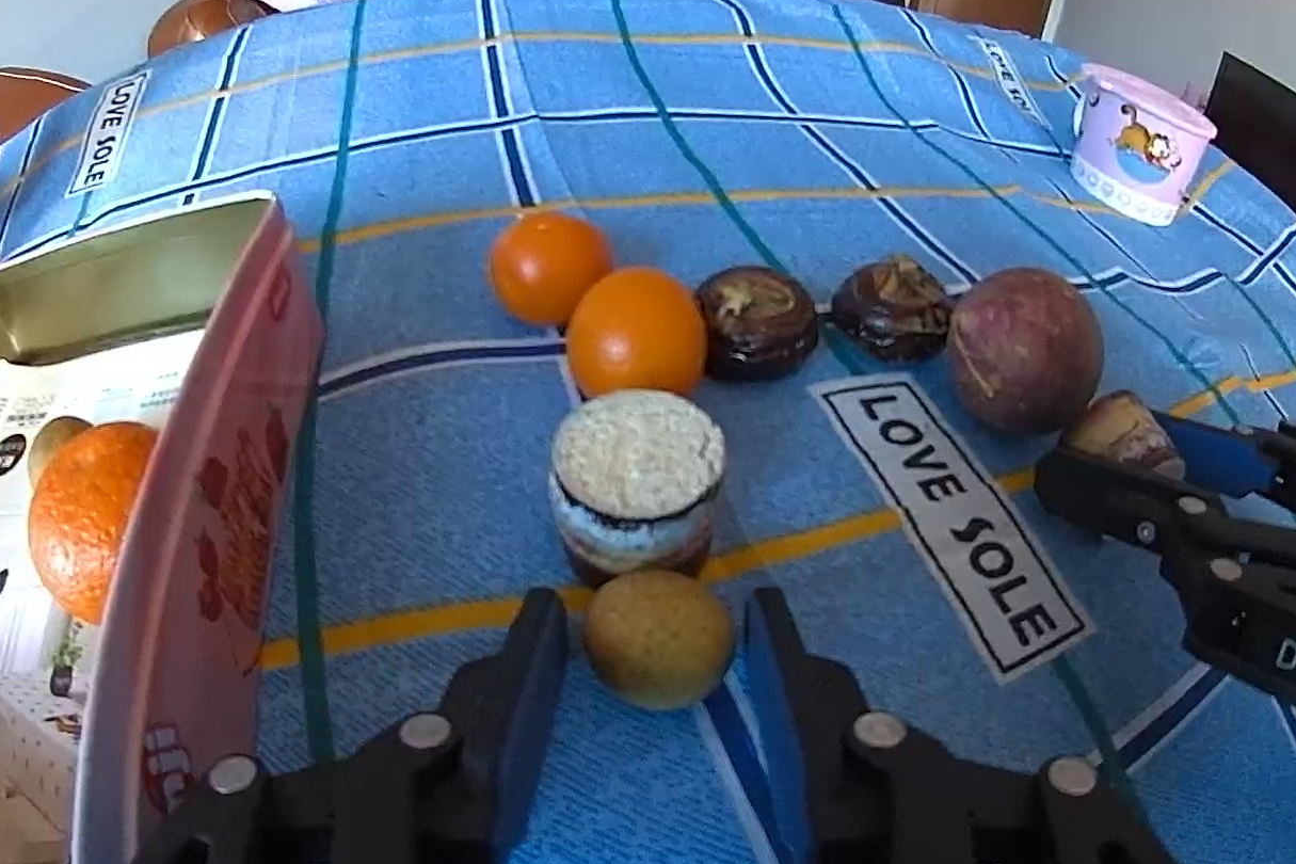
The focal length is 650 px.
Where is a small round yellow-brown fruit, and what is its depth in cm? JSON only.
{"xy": [659, 640], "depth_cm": 10.5}
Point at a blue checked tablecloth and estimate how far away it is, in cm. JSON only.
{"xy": [569, 89], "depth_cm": 29.2}
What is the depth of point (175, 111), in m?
0.250
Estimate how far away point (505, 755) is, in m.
0.074
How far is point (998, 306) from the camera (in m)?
0.153
